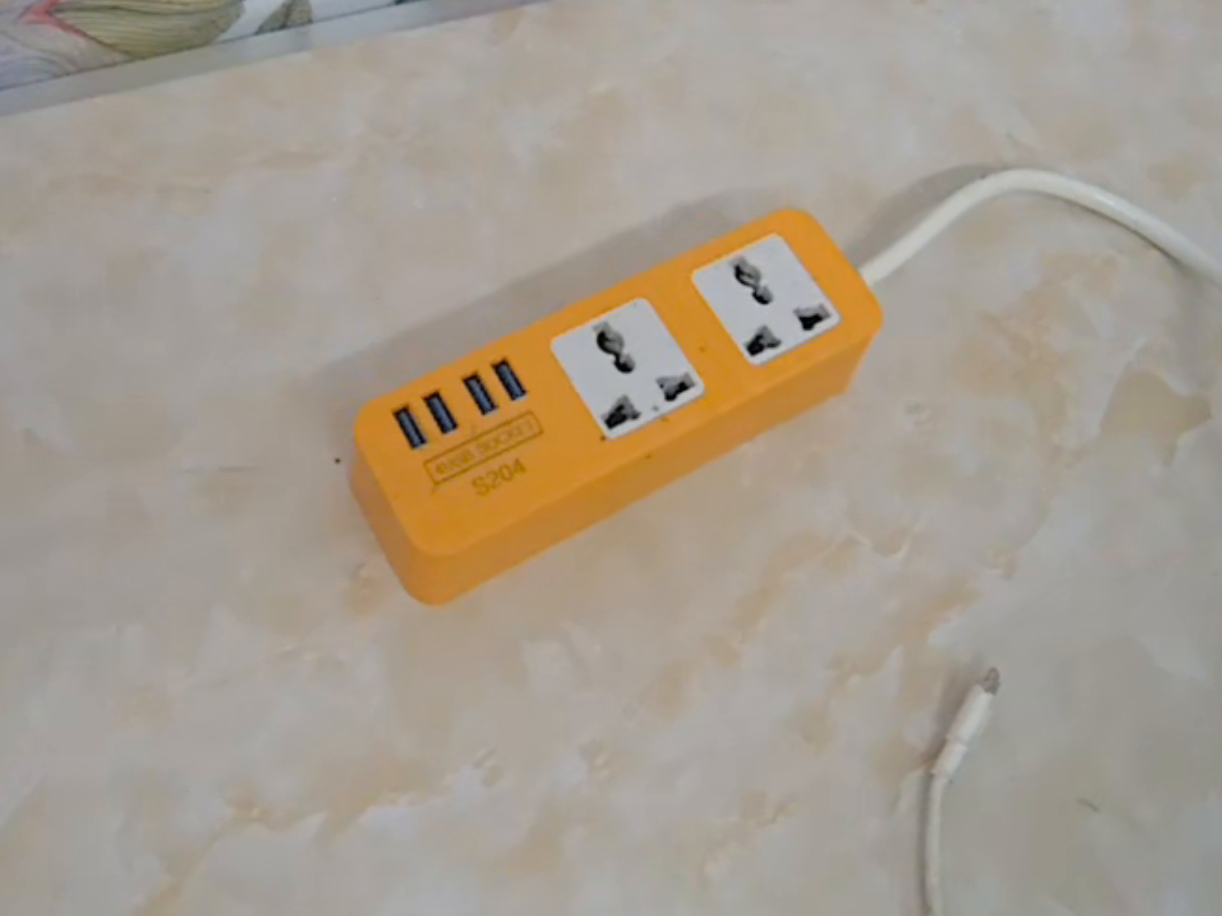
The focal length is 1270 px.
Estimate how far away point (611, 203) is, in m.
0.426
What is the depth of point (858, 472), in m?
0.387
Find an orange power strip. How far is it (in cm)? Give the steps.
Location: (534, 436)
Endpoints: (370, 521), (851, 266)
Size in the image = √((851 - 370)² + (521 - 266)²) = 544 px
Actual size ≈ 16.2 cm
Distance from the camera = focal length · actual size / size in the image = 1270 · 16.2 / 544 = 37.8 cm
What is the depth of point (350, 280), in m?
0.400
